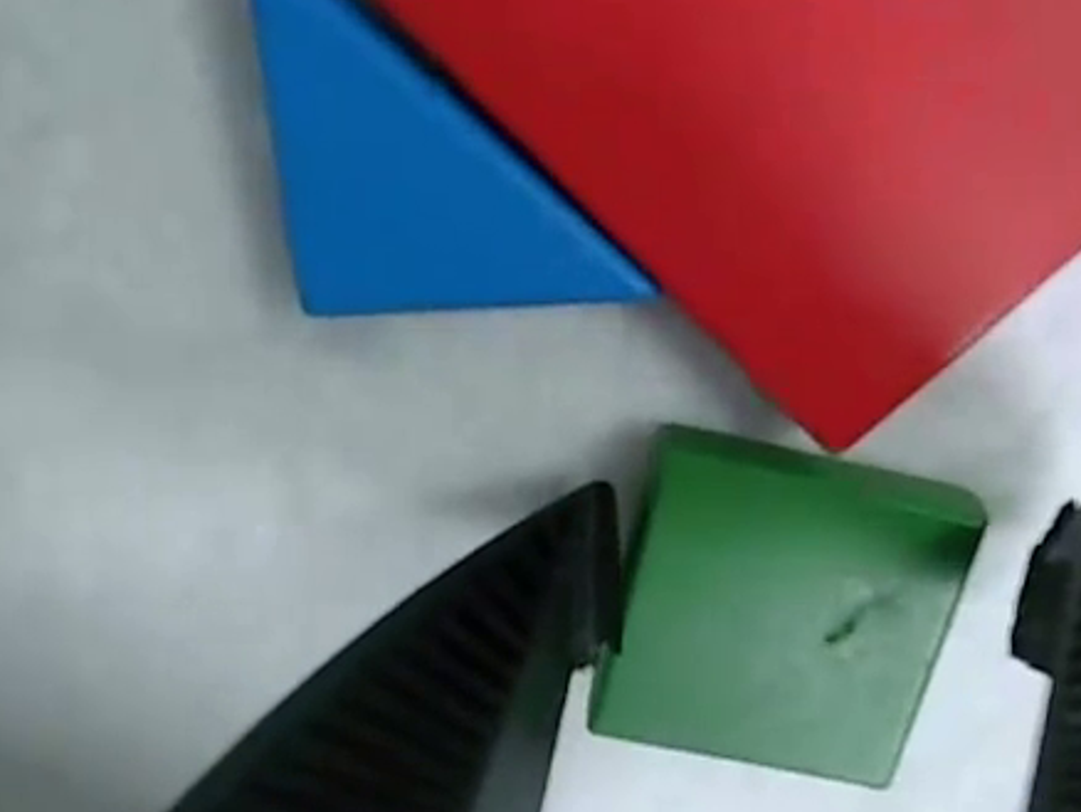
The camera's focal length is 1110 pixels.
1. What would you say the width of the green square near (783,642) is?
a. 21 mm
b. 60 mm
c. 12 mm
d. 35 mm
d
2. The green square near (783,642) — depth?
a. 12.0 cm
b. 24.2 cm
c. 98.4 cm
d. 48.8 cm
a
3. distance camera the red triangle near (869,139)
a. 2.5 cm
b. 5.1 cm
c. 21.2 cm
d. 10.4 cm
d
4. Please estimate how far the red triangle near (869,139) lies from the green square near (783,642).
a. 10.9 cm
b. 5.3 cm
b
